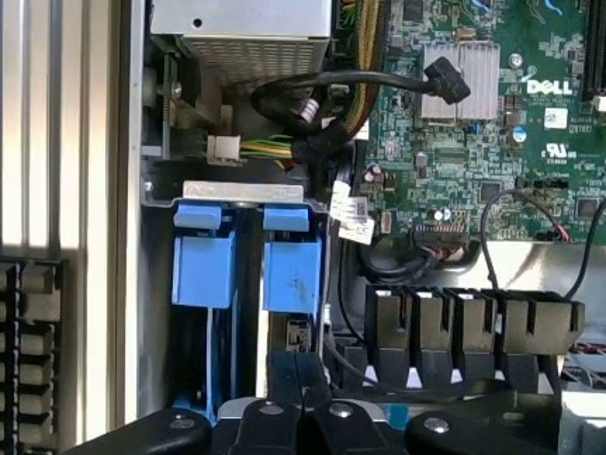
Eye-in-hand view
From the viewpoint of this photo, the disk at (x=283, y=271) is 206 mm away.
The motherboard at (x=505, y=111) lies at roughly 344 mm from the camera.
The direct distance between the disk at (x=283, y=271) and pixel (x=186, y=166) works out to 64 mm.
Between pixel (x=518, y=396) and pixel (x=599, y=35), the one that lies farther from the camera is pixel (x=599, y=35).
